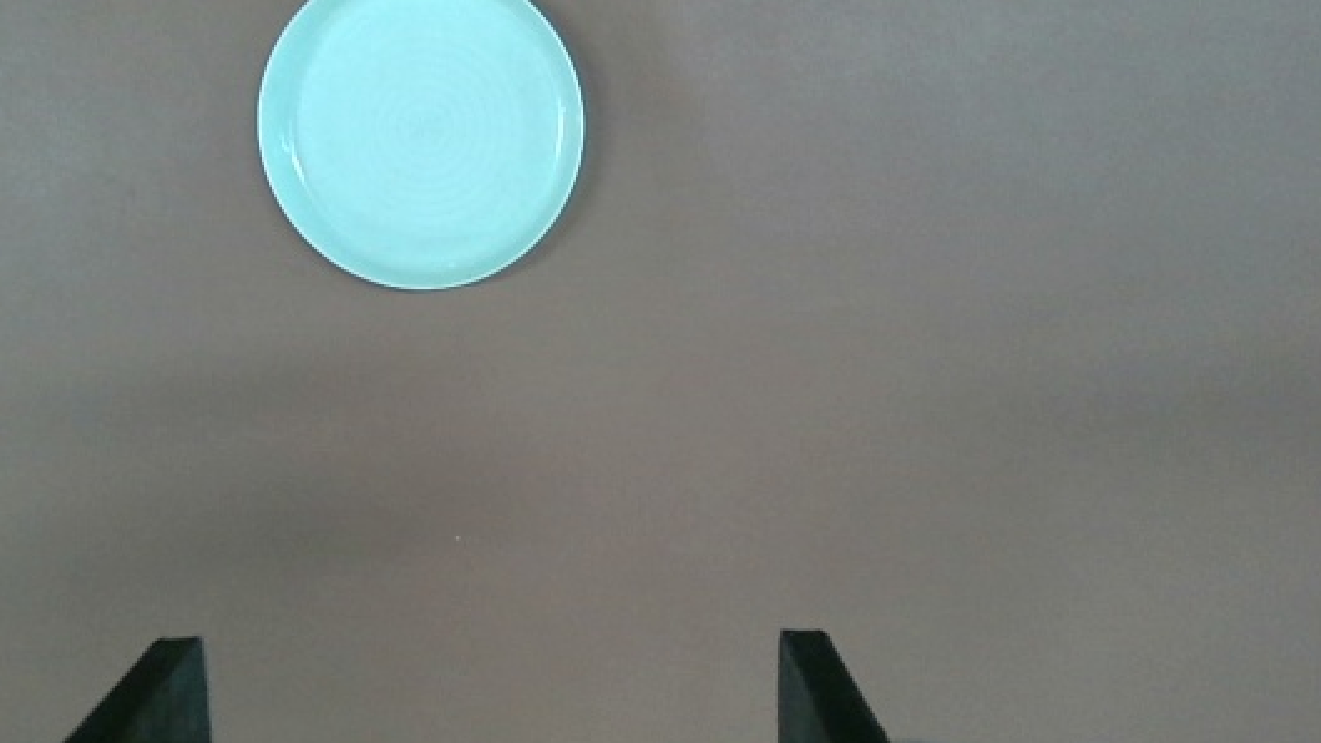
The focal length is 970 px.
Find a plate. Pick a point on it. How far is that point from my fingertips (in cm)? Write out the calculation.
Where the fingertips would meet: pixel (498, 653), depth: about 16.4 cm
Plate: pixel (419, 108), depth: about 55.4 cm
Forward = object depth - fingertip depth = 55.4 - 16.4 = 39.0 cm
Right of the fingertips: about -6.9 cm
Down from the fingertips: about -16.5 cm
Straight-line distance = sqrt(forward^2 + right^2 + down^2) = sqrt(39.0^2 + (-6.9)^2 + (-16.5)^2) = 42.9 cm
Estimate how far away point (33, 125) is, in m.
0.56
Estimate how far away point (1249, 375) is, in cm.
56.3
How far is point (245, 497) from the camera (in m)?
0.59
